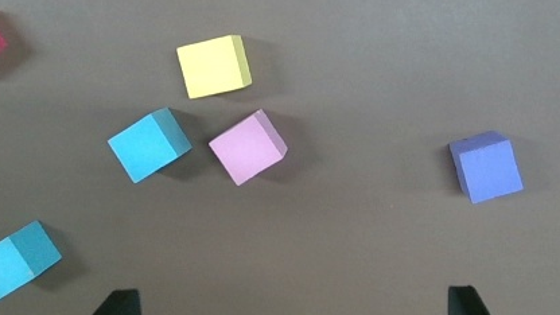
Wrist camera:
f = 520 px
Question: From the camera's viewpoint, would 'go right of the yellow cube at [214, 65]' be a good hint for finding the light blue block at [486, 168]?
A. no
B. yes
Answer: B.

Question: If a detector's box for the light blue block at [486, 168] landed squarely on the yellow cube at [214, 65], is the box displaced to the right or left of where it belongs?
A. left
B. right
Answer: A.

